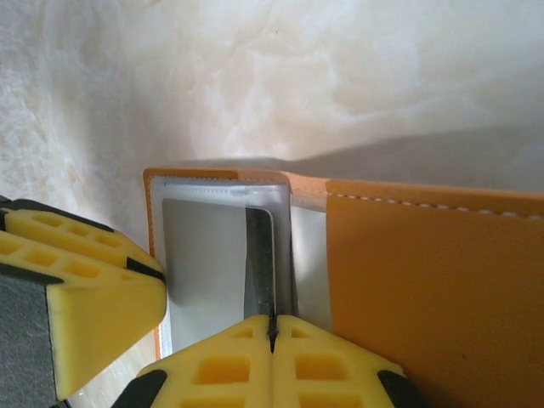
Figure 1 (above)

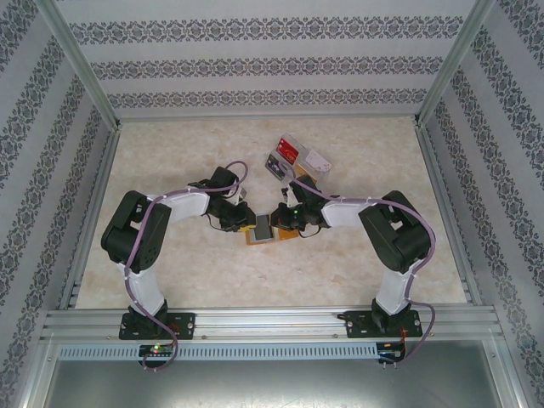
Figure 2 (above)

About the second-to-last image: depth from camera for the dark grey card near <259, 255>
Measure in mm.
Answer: Close to 95 mm.
